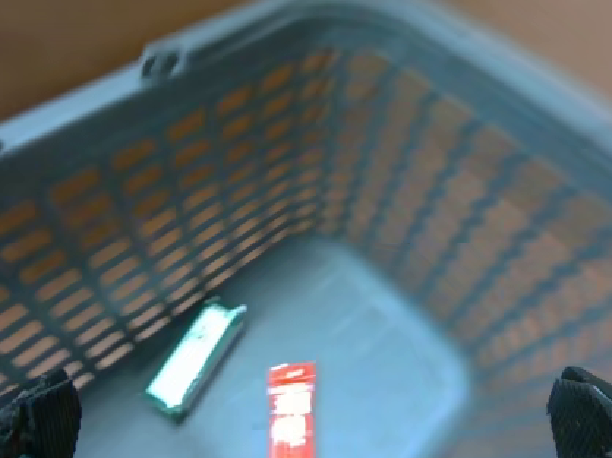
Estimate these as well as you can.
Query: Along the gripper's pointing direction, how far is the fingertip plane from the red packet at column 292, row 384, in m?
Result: Approx. 0.239 m
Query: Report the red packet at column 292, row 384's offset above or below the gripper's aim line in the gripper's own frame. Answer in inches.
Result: Down by 9.1 in
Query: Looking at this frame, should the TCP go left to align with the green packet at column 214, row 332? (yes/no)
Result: Yes
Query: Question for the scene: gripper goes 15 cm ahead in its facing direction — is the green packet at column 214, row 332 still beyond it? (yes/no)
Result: Yes
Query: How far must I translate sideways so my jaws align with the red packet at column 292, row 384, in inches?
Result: Left by 0.9 in
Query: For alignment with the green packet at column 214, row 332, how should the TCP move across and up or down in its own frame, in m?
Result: Left by 0.089 m / down by 0.190 m
